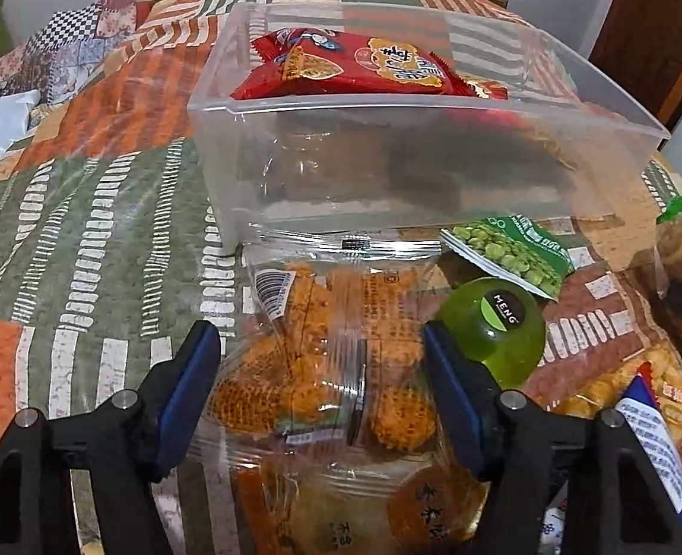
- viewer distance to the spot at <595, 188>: 17.5 centimetres
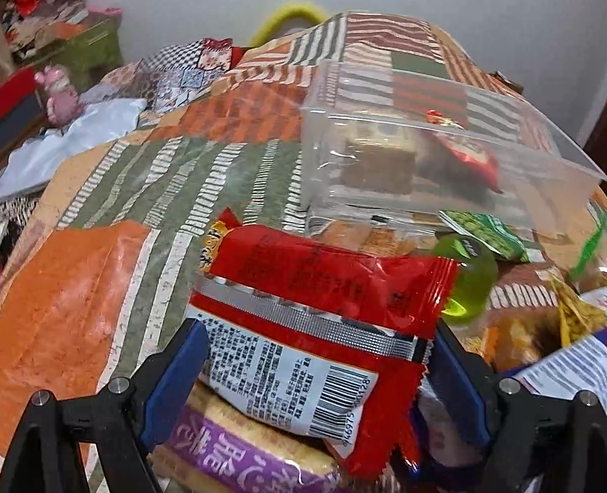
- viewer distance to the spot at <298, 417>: 10.1 centimetres
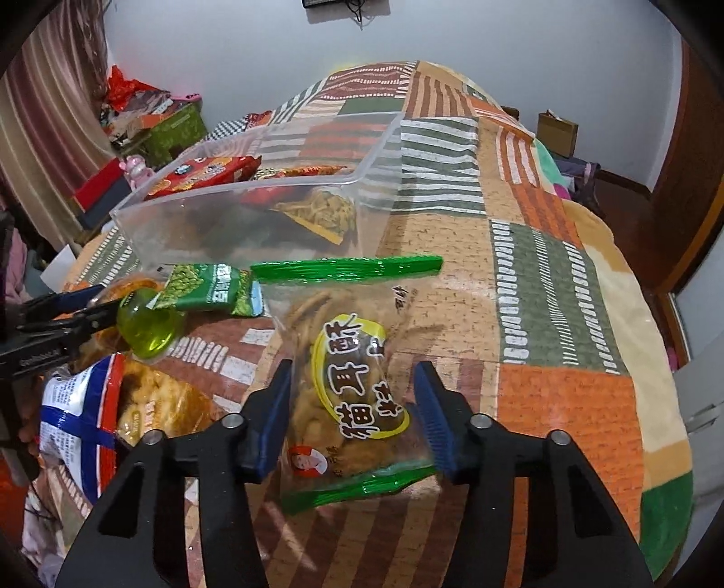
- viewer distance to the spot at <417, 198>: 23.1 centimetres
